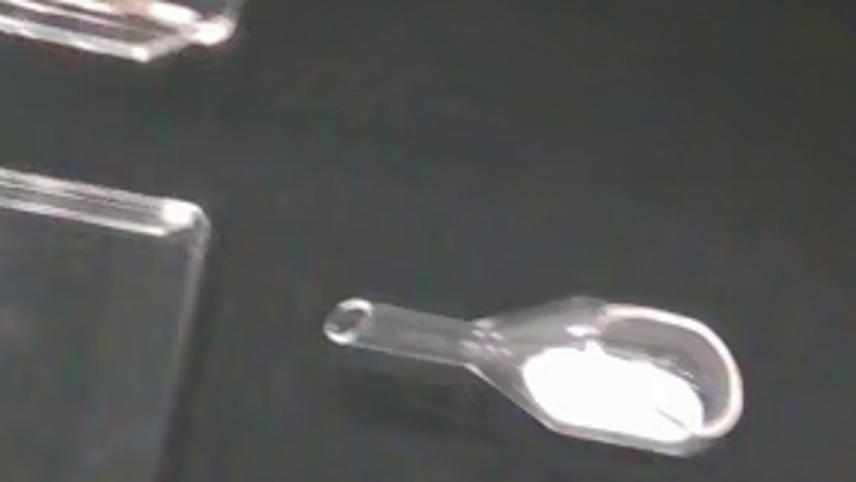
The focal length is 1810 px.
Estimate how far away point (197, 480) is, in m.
0.43
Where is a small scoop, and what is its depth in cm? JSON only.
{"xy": [595, 376], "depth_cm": 46.8}
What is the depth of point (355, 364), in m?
0.46
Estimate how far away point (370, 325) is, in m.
0.46
